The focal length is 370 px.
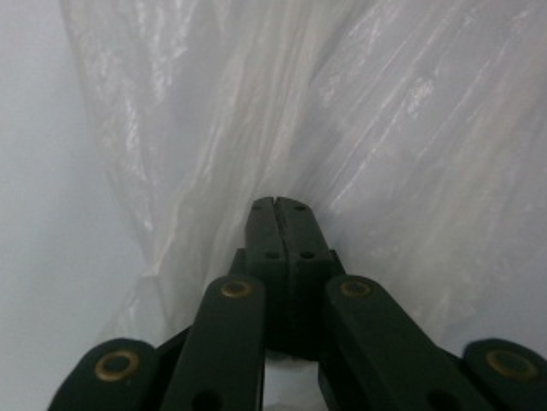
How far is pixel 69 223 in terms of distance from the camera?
0.12 m

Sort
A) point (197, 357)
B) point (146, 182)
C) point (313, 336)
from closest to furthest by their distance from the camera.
point (197, 357) → point (313, 336) → point (146, 182)

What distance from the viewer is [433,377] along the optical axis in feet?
0.17

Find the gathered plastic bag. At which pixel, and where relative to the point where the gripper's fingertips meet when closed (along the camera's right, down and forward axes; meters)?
[236,129], offset (-0.011, -0.032, 0.006)

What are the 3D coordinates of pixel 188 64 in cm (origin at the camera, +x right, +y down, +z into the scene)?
(-2.8, -4.6, 12.0)

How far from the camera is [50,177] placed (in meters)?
0.13

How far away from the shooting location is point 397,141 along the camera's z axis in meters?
0.13

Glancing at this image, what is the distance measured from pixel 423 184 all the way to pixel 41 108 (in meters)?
0.14

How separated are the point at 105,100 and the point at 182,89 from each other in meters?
0.03

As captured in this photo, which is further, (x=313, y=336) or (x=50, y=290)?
(x=50, y=290)

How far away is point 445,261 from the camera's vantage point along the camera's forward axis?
0.13 m

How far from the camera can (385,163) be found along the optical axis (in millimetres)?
127

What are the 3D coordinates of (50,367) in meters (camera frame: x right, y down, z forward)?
(-0.078, 0.057, 0.123)

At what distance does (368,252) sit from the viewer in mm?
132

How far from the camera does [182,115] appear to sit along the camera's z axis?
0.12m

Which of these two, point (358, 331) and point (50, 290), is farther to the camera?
point (50, 290)

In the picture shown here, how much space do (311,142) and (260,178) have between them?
0.02m

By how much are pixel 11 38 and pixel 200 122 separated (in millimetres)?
87
